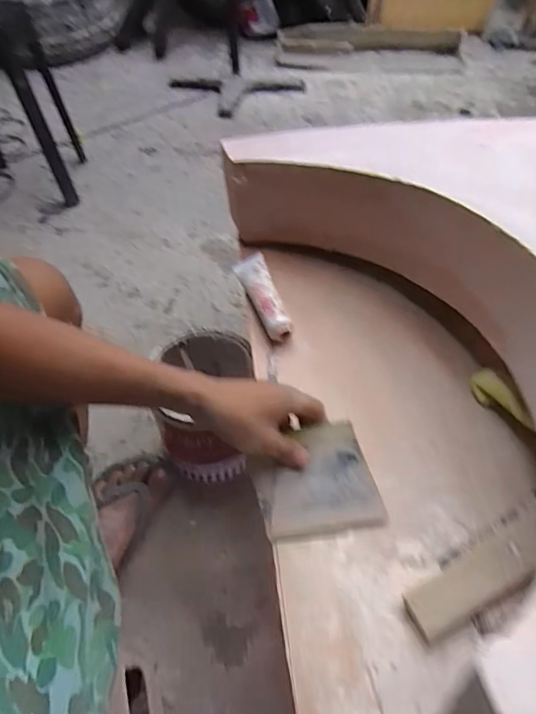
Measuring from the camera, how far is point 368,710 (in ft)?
1.257

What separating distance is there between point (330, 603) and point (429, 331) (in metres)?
0.345

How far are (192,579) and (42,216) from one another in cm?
100.9

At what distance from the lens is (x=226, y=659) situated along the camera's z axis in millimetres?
630

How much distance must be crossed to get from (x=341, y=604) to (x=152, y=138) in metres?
1.483

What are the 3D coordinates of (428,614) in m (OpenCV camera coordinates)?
(0.138, 0.220, 0.411)

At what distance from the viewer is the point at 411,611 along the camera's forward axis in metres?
0.413

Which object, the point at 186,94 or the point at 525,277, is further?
the point at 186,94

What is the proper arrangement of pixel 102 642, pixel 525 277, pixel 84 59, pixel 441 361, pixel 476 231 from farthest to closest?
pixel 84 59, pixel 441 361, pixel 476 231, pixel 525 277, pixel 102 642

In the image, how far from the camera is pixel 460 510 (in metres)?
0.473

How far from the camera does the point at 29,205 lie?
49.94 inches

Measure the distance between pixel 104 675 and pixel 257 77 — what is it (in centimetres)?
202.8

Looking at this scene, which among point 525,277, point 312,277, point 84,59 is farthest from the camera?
point 84,59

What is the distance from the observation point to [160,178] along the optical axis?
1.352 m

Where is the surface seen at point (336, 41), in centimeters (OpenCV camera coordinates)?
(28.5, -130.1, 182.7)

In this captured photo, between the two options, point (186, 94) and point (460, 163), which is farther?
point (186, 94)

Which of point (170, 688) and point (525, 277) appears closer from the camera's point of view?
point (525, 277)

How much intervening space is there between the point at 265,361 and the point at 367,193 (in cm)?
26.0

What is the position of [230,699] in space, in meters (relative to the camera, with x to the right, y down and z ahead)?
(-0.046, 0.423, 0.603)

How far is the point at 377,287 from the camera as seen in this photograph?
656mm

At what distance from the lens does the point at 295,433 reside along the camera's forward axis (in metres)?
0.489

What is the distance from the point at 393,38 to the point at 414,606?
6.817 feet

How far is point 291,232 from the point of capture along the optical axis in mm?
700
